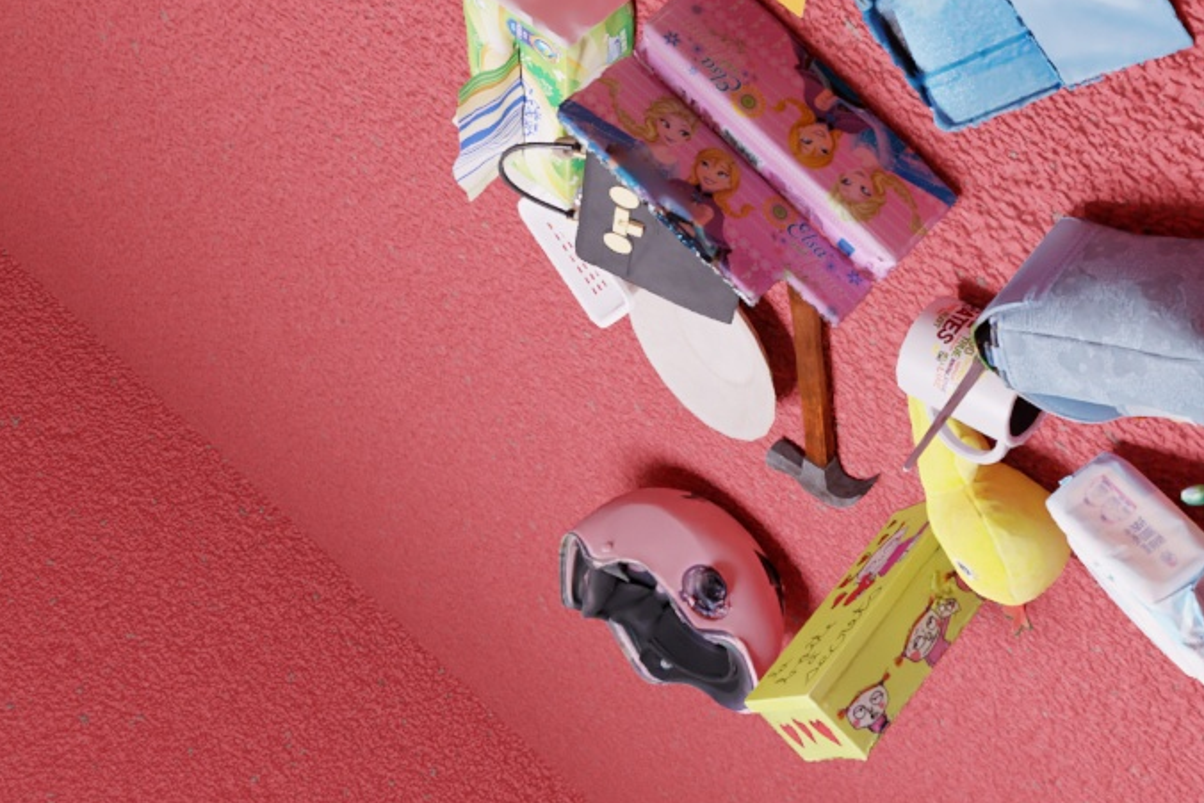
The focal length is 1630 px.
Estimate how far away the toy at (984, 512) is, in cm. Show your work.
Edges: (920, 460), (1055, 582)
True span ~ 13.7 cm
Apparent span = sqrt((1055 - 920)**2 + (582 - 460)**2) = 182 px
Distance from the camera = focal length * true span / apparent span = 1630 * 13.7 / 182 = 122.7 cm
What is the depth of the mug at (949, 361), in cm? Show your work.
Edges: (914, 320), (1001, 460)
True span ~ 11.4 cm
Apparent span = sqrt((1001 - 914)**2 + (460 - 320)**2) = 165 px
Distance from the camera = focal length * true span / apparent span = 1630 * 11.4 / 165 = 112.6 cm
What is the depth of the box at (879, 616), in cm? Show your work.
Edges: (925, 504), (760, 717)
True span ~ 21.8 cm
Apparent span = sqrt((925 - 760)**2 + (717 - 504)**2) = 269 px
Distance from the camera = focal length * true span / apparent span = 1630 * 21.8 / 269 = 132.1 cm
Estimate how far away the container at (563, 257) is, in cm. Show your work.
Edges: (525, 199), (612, 325)
True span ~ 12.8 cm
Apparent span = sqrt((612 - 525)**2 + (325 - 199)**2) = 153 px
Distance from the camera = focal length * true span / apparent span = 1630 * 12.8 / 153 = 136.4 cm
